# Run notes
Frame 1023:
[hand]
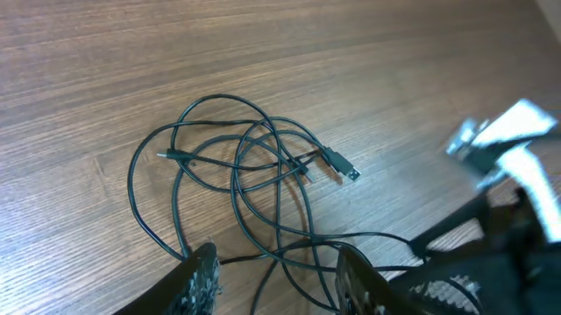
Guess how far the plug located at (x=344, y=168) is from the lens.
12.7 in

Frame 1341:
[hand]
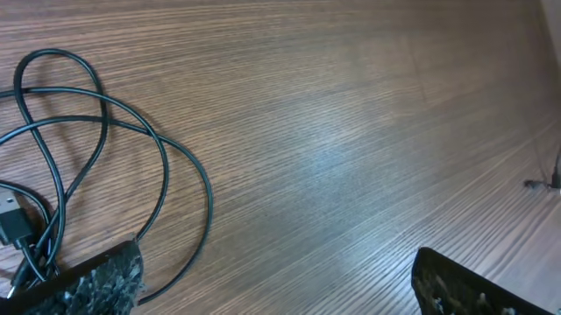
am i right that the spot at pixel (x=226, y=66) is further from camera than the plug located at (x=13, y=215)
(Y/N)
Y

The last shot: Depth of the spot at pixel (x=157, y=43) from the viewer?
8.5 in

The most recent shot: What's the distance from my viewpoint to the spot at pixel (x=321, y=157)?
10.9 in

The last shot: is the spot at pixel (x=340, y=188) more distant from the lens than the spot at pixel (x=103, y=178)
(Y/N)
Y

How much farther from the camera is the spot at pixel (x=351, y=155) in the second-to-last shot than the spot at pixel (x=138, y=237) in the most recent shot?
5.8 in

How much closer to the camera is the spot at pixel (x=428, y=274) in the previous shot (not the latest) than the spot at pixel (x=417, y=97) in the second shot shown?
6.9 in

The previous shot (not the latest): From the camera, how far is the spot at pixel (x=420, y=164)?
15.1 in

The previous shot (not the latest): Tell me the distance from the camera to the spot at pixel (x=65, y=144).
9.1 in

